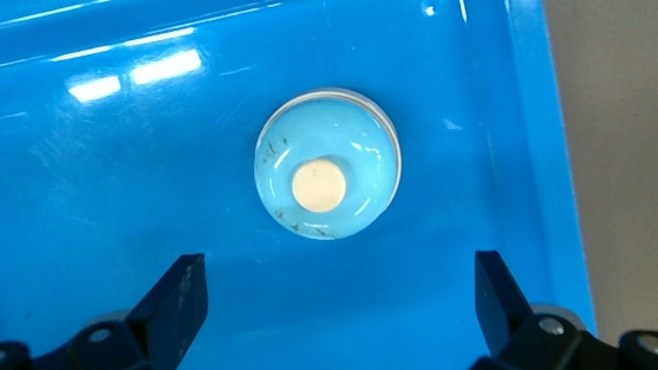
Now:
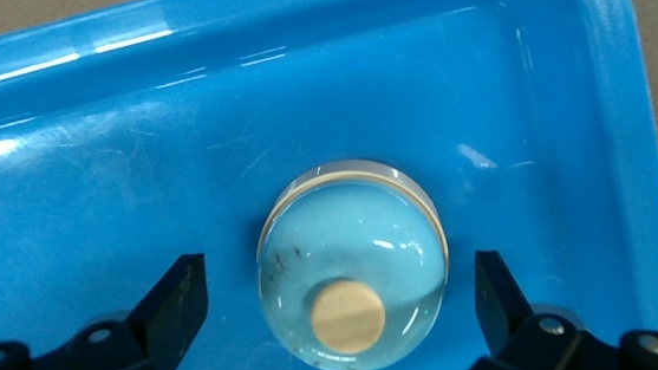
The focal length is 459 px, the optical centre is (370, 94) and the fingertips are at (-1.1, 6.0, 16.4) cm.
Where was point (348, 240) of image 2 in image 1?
[323, 134]
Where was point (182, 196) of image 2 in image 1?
[199, 111]
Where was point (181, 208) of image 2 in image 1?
[198, 121]
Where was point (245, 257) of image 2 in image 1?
[247, 161]
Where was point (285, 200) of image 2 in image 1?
[278, 112]
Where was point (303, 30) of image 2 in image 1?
out of view
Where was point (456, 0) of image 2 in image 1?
out of view
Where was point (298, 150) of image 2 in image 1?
[288, 79]
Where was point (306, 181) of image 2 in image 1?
[294, 99]
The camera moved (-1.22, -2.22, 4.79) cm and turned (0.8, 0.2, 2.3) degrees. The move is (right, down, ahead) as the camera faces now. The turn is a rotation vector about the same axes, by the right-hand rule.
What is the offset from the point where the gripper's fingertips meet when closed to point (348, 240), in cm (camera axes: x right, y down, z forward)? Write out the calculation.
Match in image 1: (323, 134)
Lens distortion: small
Corrected for the turn = (323, 134) rotated by (-0.8, -0.2, -2.3) degrees = (323, 142)
Parallax in y = 142 − 240 = -98 px
Pixels from centre = 142 − 94 = 48 px
Depth = (focal length × move down − pixels from centre × move ahead) ÷ parallax = (459 × (-2.22) − 48 × 4.79) ÷ (-98) = (-1018.98 − 229.92) ÷ (-98) = -1248.9 ÷ (-98) = 12.7 cm
Right of the camera = (x − centre x) × depth ÷ focal length = (348 − 370) × 12.7 ÷ 459 = -0.6 cm
Down from the camera = (y − centre y) × depth ÷ focal length = (240 − 94) × 12.7 ÷ 459 = 4.0 cm
From the fingertips = (right, down, depth) − fingertips = (-0.6, 4.0, 12.7) − (-1.1, 6.0, 16.4) = (0.5, -2.0, -3.7) cm
If I closed now, would that point be between the fingertips? no
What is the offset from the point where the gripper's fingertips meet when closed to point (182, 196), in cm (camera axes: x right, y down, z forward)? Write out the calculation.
Match in image 1: (199, 111)
Lens distortion: small
Corrected for the turn = (199, 111) rotated by (-0.8, -0.2, -2.3) degrees = (198, 124)
Parallax in y = 124 − 196 = -72 px
Pixels from centre = 124 − 94 = 30 px
Depth = (focal length × move down − pixels from centre × move ahead) ÷ parallax = (459 × (-2.22) − 30 × 4.79) ÷ (-72) = (-1018.98 − 143.7) ÷ (-72) = -1162.68 ÷ (-72) = 16.1 cm
Right of the camera = (x − centre x) × depth ÷ focal length = (182 − 370) × 16.1 ÷ 459 = -6.6 cm
Down from the camera = (y − centre y) × depth ÷ focal length = (196 − 94) × 16.1 ÷ 459 = 3.6 cm
From the fingertips = (right, down, depth) − fingertips = (-6.6, 3.6, 16.1) − (-1.1, 6.0, 16.4) = (-5.5, -2.4, -0.3) cm
If I closed now, would that point be between the fingertips? no
